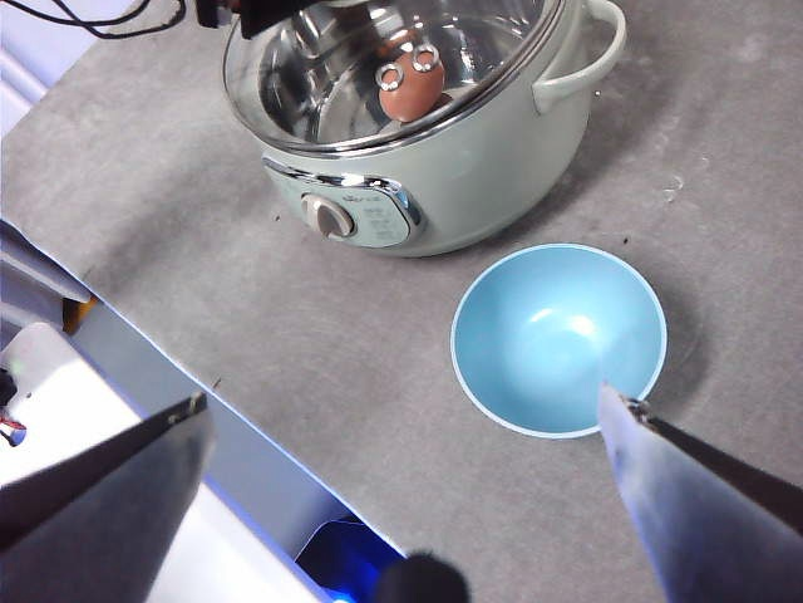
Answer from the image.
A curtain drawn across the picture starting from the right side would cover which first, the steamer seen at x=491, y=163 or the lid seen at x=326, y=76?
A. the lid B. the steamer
B
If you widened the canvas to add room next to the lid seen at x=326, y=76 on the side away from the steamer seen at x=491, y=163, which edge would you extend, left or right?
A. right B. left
B
